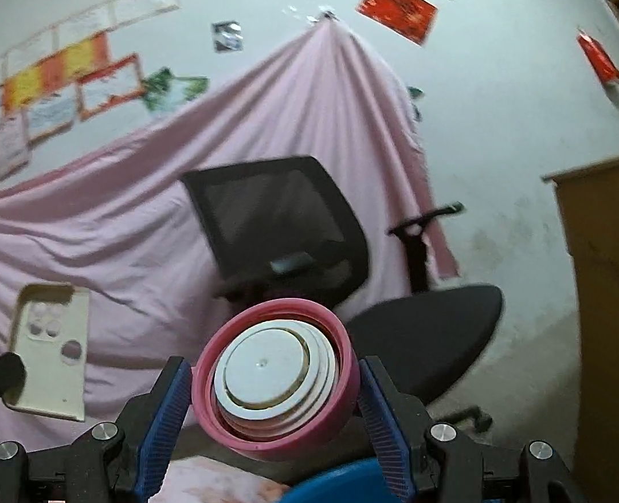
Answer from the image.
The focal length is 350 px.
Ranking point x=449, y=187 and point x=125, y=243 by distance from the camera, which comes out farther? Looks like point x=449, y=187.
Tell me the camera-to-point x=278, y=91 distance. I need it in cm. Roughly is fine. Roughly 118 cm from the viewpoint.
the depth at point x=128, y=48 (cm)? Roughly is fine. That's 111 cm.
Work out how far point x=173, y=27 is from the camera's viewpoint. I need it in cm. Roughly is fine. Around 114 cm.
